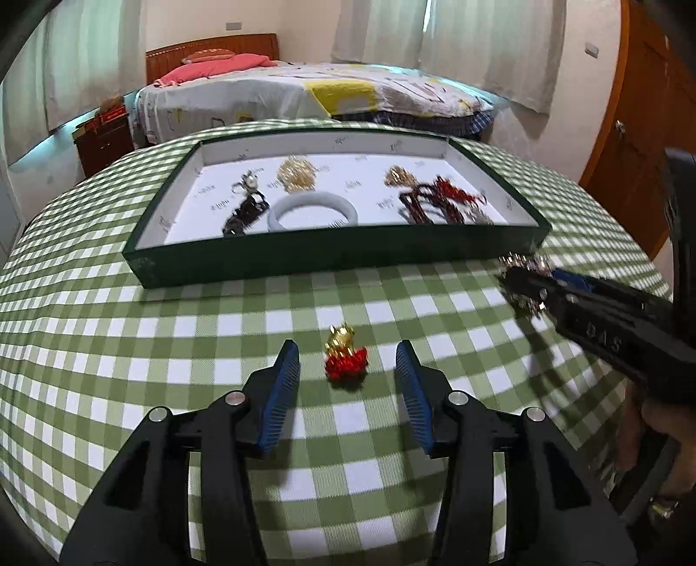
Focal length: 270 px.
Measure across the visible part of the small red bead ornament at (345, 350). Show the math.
True size ≈ 1.9 cm
Opposite edges: (326, 353), (365, 349)
Size in the image = √((365 - 326)² + (353 - 349)²) = 39 px
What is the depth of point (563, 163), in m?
1.137
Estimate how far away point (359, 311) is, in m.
0.154
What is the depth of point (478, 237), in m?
0.174
